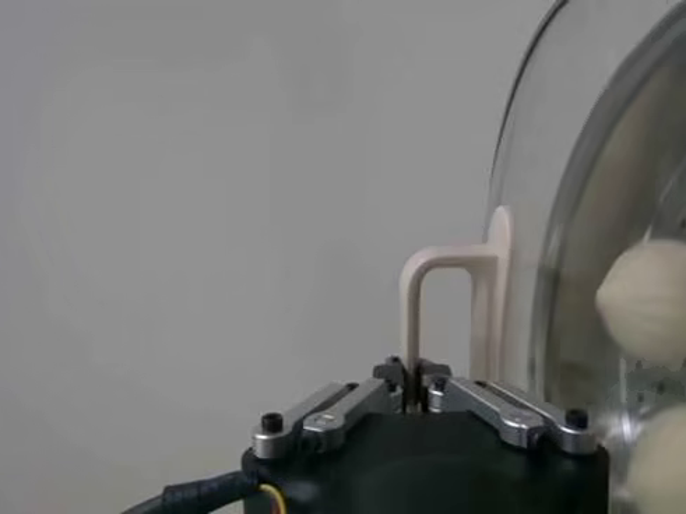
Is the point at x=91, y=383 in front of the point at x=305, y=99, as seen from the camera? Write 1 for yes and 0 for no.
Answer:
0
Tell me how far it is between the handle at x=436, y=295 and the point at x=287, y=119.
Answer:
26.5 cm
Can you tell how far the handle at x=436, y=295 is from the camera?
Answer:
53.6 cm
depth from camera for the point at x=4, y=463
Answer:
63.0 cm
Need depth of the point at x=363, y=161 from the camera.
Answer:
52.2 cm
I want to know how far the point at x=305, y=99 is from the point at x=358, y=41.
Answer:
8.5 cm
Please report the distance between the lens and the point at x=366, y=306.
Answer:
54.9 cm
